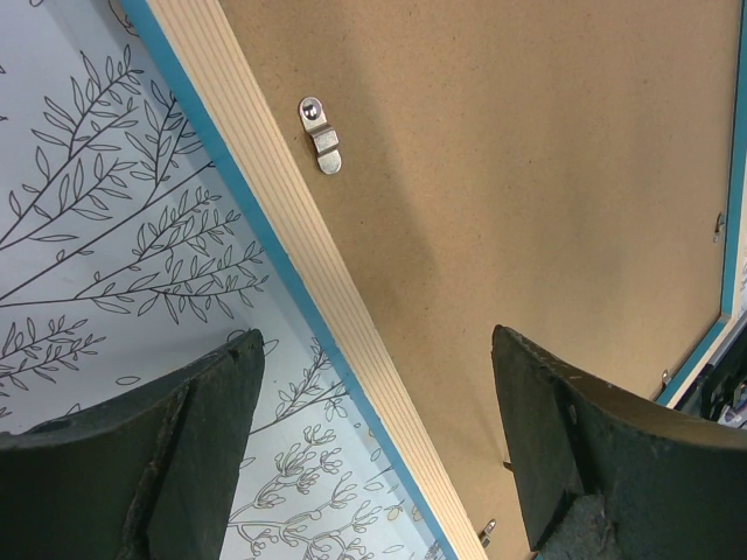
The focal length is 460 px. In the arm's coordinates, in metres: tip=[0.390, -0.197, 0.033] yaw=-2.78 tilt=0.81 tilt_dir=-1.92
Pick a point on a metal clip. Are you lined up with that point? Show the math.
Metal clip: at (320, 131)
Where the gripper would land if lowered vertically: (363, 335)
Gap right in the image ≈ -0.011 m
Gap up in the image ≈ 0.065 m
Image right, in the arm's axes = (cos(yaw), sin(yaw)) = (cos(-2.78), sin(-2.78)) = (-0.935, -0.354)
Image up, in the arm's axes = (-sin(yaw), cos(yaw)) = (0.354, -0.935)
Move = gap right × image right + gap up × image up = -0.011 × (-0.935, -0.354) + 0.065 × (0.354, -0.935) = (0.033, -0.057) m
Goal = tip + move = (0.390, -0.197) + (0.033, -0.057) = (0.423, -0.254) m
Length of the move = √(0.033² + (-0.057)²) = 0.066 m
Lined up (within 0.02 m)? 0.066 ≥ 0.02, so no
